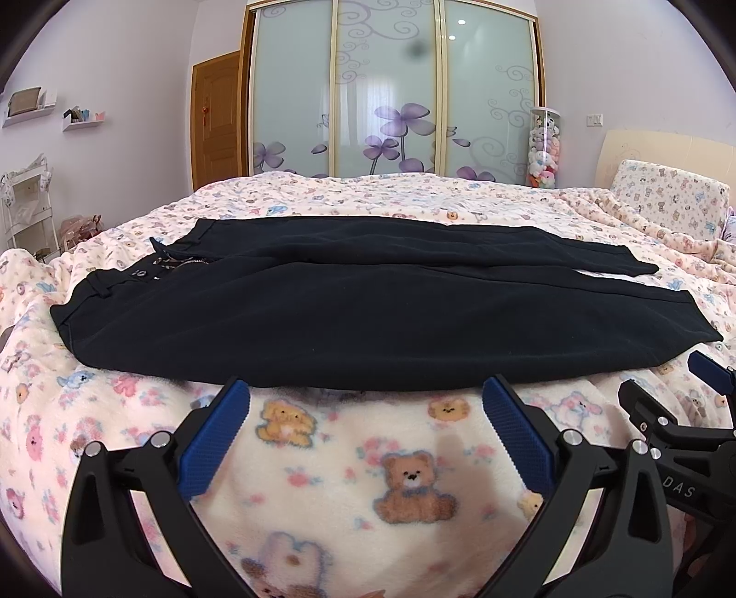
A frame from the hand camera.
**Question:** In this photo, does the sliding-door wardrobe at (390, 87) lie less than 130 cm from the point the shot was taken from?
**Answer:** Nope

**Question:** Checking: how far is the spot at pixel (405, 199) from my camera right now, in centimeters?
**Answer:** Approximately 80.7 cm

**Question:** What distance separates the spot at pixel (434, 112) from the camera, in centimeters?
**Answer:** Approximately 177.6 cm

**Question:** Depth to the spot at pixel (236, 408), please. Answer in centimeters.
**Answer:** Approximately 9.5 cm

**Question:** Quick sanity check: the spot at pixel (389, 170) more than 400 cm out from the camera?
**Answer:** Nope

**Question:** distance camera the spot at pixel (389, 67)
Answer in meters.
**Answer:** Approximately 1.618 m

